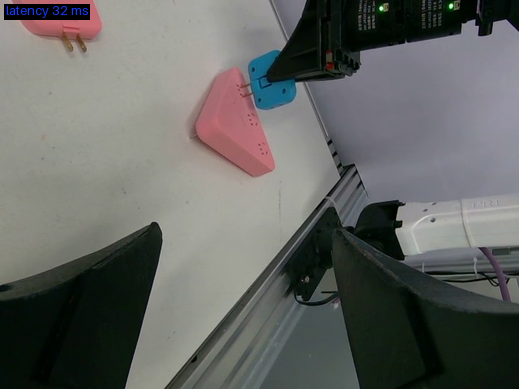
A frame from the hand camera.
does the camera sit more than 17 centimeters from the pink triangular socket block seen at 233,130 Yep.
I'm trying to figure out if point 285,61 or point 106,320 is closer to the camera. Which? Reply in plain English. Point 106,320, I think.
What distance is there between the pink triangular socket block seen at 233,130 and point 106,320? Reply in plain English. About 30.6 centimeters, straight-line.
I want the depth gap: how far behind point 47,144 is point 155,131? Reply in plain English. About 8.5 centimeters further away.
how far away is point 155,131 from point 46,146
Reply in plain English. Best guess: 11.1 centimeters.
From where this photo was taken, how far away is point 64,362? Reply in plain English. I'd say 7.8 centimeters.
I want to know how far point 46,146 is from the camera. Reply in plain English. I'd say 26.2 centimeters.
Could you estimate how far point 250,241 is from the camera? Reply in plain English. About 43.0 centimeters from the camera.
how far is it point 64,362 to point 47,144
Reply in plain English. Best guess: 24.1 centimeters.
